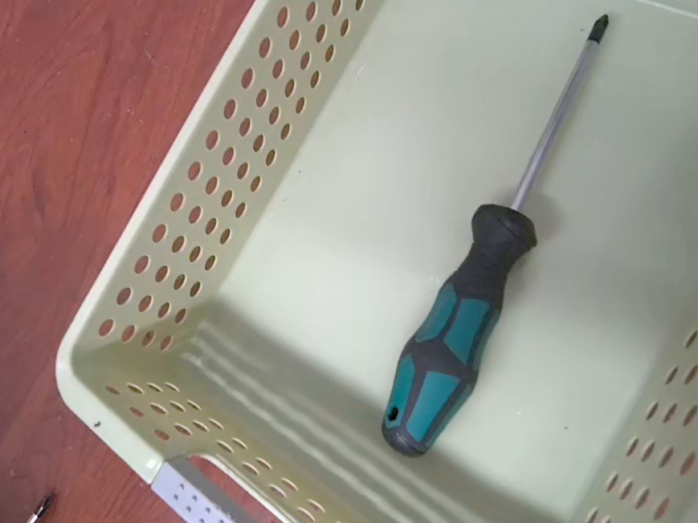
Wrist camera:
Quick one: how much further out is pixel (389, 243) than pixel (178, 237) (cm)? 3.6
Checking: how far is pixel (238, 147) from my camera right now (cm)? 24.6
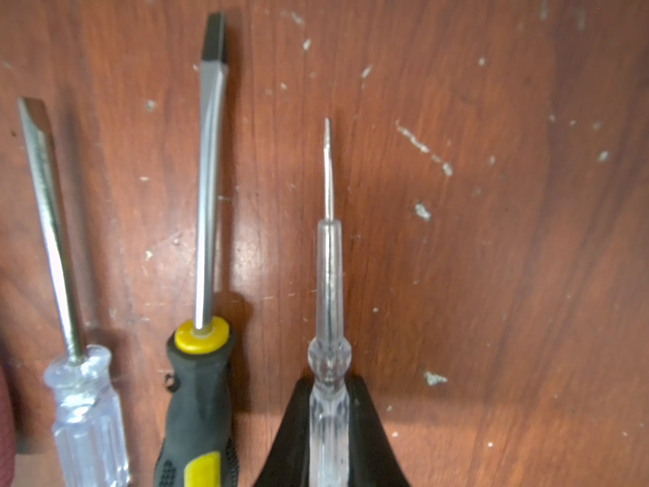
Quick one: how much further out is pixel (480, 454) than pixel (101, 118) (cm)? 3.4
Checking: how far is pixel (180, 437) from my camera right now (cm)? 8.2
